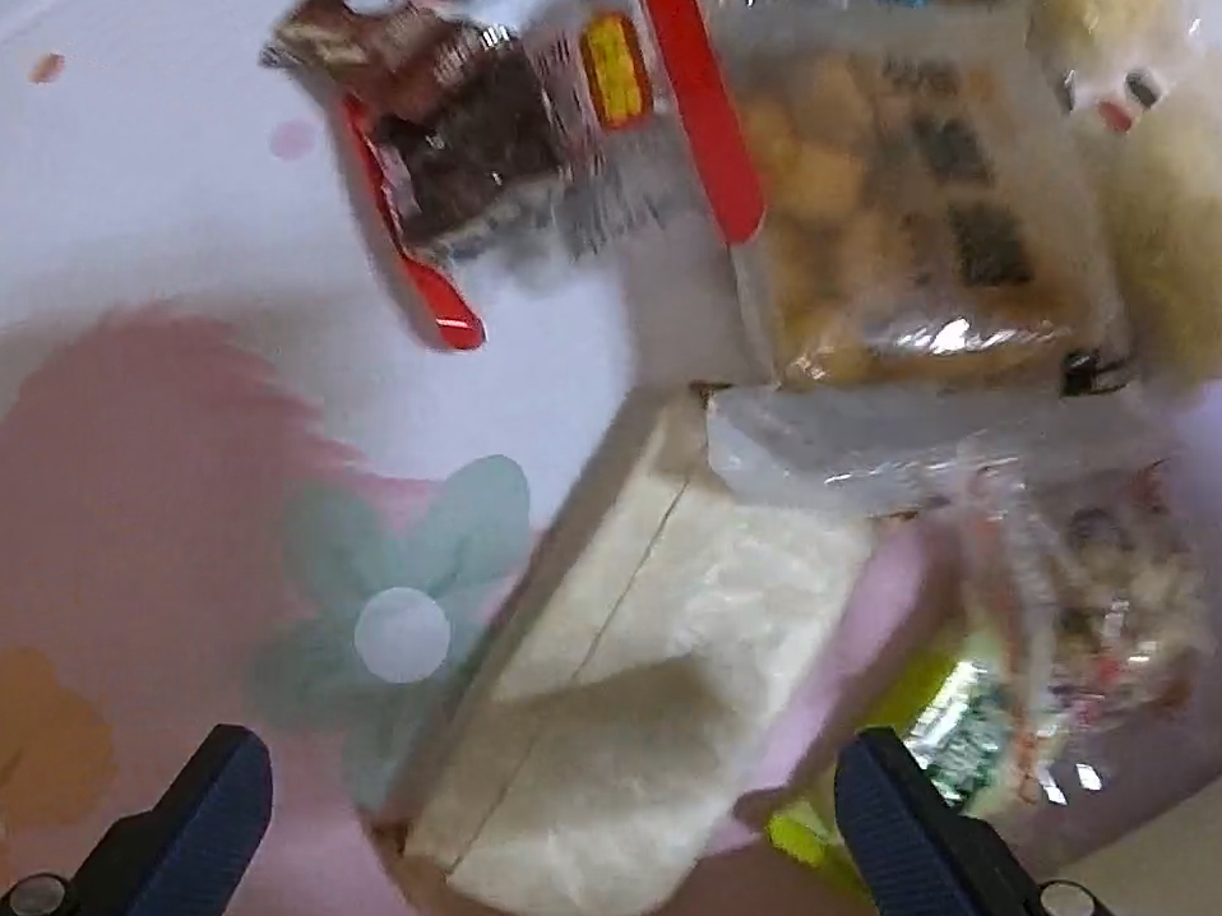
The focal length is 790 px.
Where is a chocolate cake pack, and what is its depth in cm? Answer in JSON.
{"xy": [445, 121], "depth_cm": 15.4}
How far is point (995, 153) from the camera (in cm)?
12.4
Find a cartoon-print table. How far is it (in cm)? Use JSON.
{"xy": [65, 274], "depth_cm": 18.2}
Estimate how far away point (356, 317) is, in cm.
17.5
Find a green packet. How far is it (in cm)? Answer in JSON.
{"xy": [956, 746], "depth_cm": 14.2}
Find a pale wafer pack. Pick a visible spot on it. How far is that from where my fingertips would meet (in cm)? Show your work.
Where the fingertips would meet: pixel (542, 731), depth ~ 13.1 cm
Pale wafer pack: pixel (637, 683), depth ~ 15.3 cm
Ahead = object depth - fingertip depth = 15.3 - 13.1 = 2.2 cm
Right of the fingertips ~ 1.9 cm
Down from the fingertips ~ -0.4 cm
Straight-line distance = sqrt(ahead**2 + right**2 + down**2) = sqrt(2.2**2 + 1.9**2 + (-0.4)**2) = 2.9 cm
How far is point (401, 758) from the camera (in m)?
0.17
